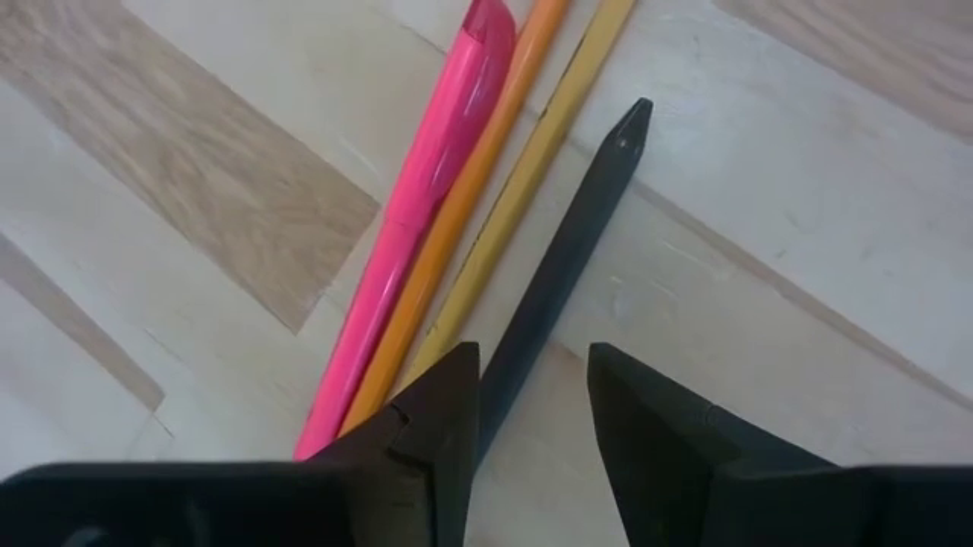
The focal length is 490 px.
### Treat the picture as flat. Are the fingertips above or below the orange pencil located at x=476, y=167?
Below

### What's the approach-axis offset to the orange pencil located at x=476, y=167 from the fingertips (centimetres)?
3.3 cm

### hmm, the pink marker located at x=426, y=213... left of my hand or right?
Left

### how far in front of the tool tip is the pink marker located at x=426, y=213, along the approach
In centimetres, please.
3.0 cm

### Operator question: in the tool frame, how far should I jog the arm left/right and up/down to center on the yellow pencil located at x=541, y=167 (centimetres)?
0.4 cm right, 3.8 cm up

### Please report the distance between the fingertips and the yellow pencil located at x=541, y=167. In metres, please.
0.049 m

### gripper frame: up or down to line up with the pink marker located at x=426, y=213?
Up

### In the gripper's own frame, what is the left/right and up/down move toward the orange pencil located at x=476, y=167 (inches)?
0.5 in left, 1.5 in up

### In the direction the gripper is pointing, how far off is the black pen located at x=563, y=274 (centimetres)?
2.0 cm

